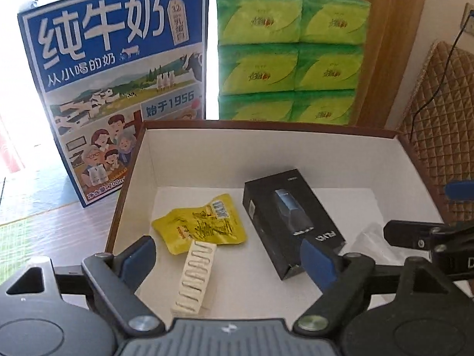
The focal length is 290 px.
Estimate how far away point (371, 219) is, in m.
0.386
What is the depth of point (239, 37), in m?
0.386
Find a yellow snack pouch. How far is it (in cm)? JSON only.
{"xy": [202, 228], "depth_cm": 34.9}
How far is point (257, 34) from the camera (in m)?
0.389
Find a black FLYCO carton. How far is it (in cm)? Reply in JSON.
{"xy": [293, 222], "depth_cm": 32.7}
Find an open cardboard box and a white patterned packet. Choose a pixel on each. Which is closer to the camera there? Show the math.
Open cardboard box: pixel (359, 156), depth: about 37.8 cm
White patterned packet: pixel (194, 278), depth: about 27.5 cm
Depths: 27.5 < 37.8
Closer: white patterned packet
